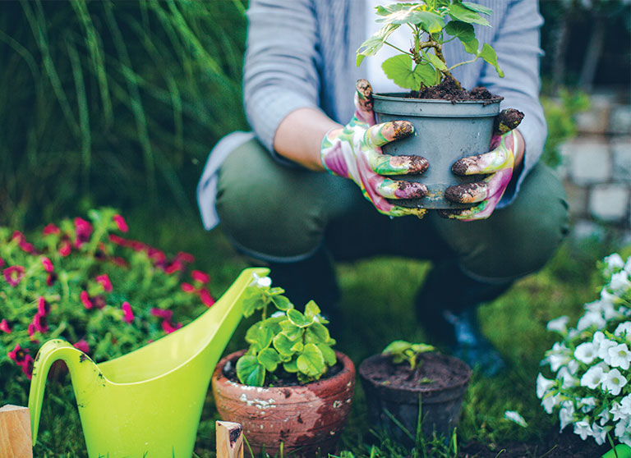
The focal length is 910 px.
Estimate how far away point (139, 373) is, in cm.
117.0
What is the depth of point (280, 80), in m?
1.33
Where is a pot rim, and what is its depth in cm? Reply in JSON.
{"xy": [310, 386], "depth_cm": 111.1}
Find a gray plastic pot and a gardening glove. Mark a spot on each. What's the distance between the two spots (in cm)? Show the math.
Gray plastic pot: at (439, 138), depth ≈ 105.4 cm
Gardening glove: at (370, 157), depth ≈ 108.7 cm
Offset in the image plane ≈ 8.0 cm
Depth offset = 108.7 - 105.4 = 3.3 cm
Total distance = sqrt(offset in the image plane^2 + depth offset^2) = sqrt(8.0^2 + 3.3^2) = 8.7 cm
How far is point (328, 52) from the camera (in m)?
1.40
